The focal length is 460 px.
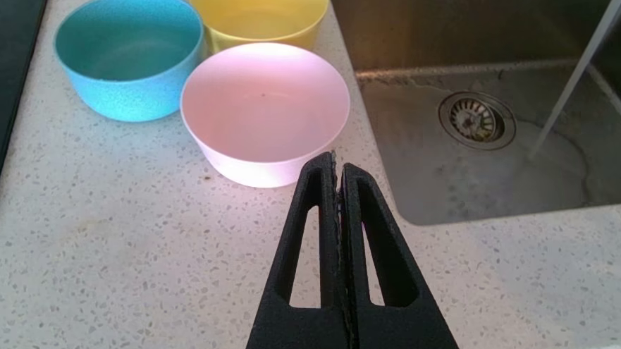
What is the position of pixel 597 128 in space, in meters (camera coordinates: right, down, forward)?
(0.445, -0.071, 0.733)

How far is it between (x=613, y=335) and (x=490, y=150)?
1.411 ft

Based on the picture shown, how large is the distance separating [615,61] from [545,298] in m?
0.627

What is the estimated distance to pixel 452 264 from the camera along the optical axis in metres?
0.317

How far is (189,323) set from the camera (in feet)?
0.911

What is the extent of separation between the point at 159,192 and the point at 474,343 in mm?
238

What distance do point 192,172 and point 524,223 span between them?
0.251 meters

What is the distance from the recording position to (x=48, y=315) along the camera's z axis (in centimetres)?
27.3

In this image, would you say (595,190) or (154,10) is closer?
(154,10)

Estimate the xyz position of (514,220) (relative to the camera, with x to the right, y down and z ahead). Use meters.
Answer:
(0.149, 0.034, 0.342)

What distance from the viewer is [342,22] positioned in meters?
0.671

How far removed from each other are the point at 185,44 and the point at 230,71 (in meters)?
0.064

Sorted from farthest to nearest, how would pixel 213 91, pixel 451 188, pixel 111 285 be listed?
pixel 451 188 > pixel 213 91 > pixel 111 285

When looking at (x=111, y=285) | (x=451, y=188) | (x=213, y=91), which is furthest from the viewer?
(x=451, y=188)

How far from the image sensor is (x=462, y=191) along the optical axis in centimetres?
64.8

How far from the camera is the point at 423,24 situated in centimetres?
70.4

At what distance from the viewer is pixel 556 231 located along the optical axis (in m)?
0.340

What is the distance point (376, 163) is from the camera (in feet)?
1.202

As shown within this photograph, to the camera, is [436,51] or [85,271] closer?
[85,271]

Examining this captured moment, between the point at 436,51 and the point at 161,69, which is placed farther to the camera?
the point at 436,51

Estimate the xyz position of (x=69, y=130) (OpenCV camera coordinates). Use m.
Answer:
(-0.196, -0.036, 0.359)

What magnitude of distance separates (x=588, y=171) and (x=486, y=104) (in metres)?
0.179

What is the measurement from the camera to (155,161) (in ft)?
1.141
